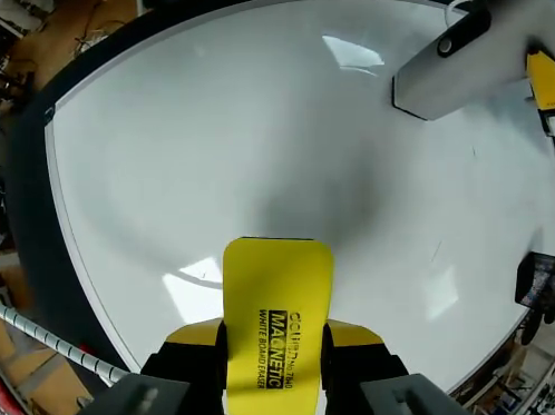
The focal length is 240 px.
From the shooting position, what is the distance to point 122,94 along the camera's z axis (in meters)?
0.171

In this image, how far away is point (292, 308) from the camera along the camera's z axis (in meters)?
0.091

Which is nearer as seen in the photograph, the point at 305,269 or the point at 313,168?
the point at 305,269

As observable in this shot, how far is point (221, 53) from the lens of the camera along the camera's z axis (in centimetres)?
17.9

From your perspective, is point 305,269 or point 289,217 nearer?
point 305,269

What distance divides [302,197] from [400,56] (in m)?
0.198

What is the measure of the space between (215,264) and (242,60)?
179mm

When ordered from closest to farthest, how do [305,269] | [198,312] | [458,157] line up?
[305,269] → [198,312] → [458,157]

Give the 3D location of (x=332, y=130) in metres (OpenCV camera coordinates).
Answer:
(0.046, -0.065, 0.186)

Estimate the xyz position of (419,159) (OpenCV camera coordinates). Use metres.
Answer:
(0.136, -0.048, 0.193)

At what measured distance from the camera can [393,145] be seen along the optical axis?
190 millimetres

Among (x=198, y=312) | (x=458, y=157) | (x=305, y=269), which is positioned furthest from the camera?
(x=458, y=157)

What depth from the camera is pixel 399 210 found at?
19.1 centimetres

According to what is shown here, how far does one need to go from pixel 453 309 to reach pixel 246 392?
248mm

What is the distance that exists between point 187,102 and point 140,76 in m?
0.067

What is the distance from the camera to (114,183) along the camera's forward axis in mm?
171

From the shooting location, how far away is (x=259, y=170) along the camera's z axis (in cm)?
18.1

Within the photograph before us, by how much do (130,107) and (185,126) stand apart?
0.064m

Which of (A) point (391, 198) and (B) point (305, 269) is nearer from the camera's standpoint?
(B) point (305, 269)

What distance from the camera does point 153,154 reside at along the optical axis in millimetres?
175

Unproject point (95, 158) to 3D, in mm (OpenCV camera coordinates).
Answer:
(-171, -49, 170)

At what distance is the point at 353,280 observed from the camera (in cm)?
18.7

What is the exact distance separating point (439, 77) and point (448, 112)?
52 mm
